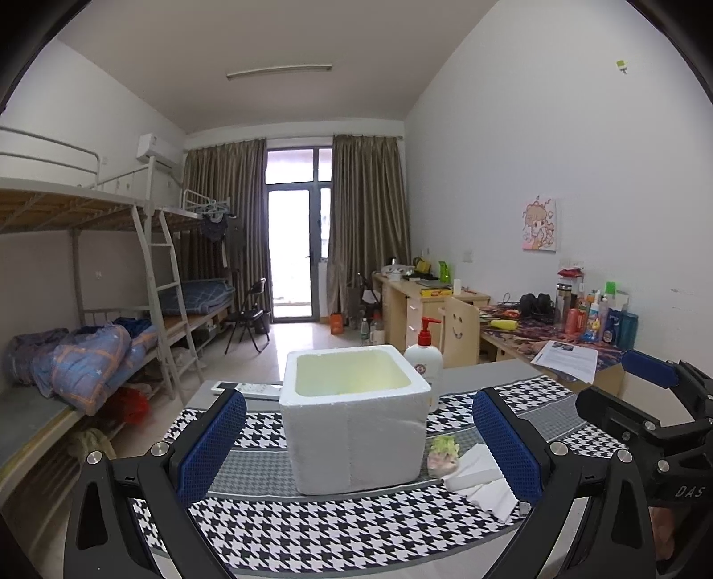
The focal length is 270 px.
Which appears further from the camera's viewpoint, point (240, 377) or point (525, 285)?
point (240, 377)

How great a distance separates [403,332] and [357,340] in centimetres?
65.6

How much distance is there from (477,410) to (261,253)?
3.876 m

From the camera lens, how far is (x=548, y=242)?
1.240 metres

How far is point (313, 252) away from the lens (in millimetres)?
3860

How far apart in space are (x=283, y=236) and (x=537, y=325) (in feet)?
11.482

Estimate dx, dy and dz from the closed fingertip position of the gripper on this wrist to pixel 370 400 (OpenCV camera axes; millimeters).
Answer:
(13, 66, 166)

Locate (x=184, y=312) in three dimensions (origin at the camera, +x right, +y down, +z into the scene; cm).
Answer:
(-134.8, 1.5, 182.0)

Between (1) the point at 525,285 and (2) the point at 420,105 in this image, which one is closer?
(1) the point at 525,285

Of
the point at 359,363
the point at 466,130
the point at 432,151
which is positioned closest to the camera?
the point at 359,363

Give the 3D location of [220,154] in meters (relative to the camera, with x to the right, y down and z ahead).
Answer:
(-2.044, -2.303, 3.209)

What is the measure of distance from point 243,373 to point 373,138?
3.552m

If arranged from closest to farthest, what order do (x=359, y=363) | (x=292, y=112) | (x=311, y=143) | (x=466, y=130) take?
(x=359, y=363), (x=466, y=130), (x=292, y=112), (x=311, y=143)

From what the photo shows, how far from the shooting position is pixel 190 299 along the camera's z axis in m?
2.841

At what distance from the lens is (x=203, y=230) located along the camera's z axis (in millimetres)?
2523

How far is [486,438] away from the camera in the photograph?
0.305ft

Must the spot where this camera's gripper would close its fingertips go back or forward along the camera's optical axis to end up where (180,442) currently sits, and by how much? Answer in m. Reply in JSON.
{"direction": "back", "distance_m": 0.063}

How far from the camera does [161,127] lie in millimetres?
2341

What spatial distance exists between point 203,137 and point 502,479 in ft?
15.833

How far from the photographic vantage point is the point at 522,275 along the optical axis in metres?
1.525

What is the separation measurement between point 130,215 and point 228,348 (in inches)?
72.19

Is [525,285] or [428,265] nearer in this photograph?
[525,285]

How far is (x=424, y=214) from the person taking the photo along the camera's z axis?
3145 millimetres

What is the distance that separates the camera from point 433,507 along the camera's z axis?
0.958ft

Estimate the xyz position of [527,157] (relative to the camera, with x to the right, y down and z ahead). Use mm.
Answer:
(1048, -948, 1272)

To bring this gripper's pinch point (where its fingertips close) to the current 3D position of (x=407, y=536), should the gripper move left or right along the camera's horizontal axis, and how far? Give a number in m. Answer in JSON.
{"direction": "right", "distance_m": 0.061}

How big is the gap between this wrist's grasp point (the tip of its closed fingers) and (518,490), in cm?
8.8
